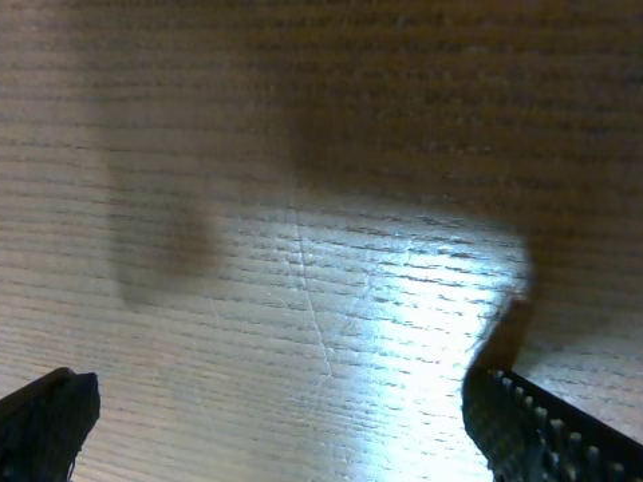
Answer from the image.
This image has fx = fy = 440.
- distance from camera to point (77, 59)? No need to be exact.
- 3 inches.
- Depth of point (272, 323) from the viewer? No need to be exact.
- 4 inches.
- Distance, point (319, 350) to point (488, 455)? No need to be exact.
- 2 inches.
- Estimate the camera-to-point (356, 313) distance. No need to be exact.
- 4 inches.
